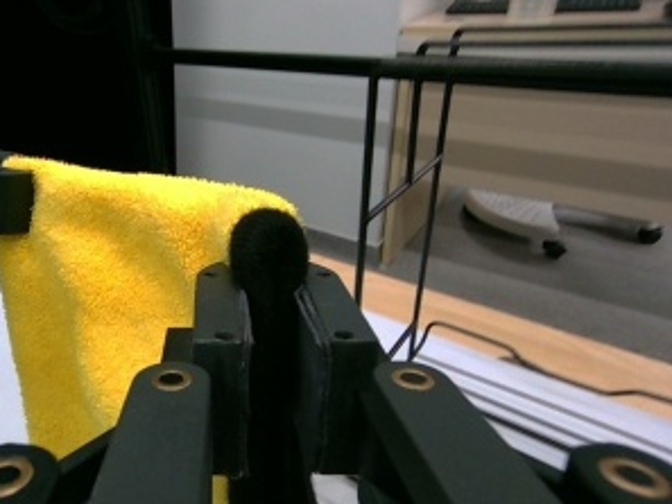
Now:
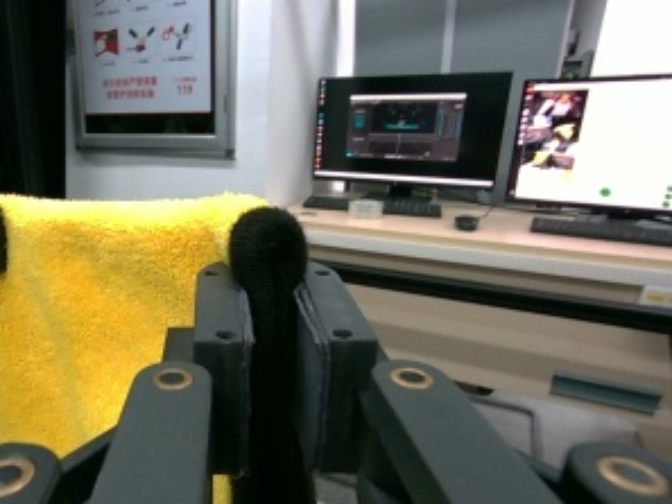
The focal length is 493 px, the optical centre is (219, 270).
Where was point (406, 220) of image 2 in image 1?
[588, 15]
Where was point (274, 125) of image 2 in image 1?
out of view
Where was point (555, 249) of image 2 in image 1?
out of view
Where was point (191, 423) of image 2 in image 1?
on the gripper
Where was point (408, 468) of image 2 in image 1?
on the gripper
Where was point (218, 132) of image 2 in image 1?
out of view
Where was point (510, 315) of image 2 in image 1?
out of view
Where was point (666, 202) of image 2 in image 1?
out of view
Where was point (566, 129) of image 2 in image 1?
out of view
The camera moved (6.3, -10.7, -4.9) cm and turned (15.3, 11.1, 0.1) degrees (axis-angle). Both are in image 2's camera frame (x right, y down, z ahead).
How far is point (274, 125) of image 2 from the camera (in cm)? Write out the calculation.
Match in image 1: out of view, so can't triangulate
Depth by eye ≈ 148.0 cm
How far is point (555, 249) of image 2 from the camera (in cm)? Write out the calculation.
Match in image 1: out of view, so can't triangulate
Depth by eye ≈ 116.5 cm
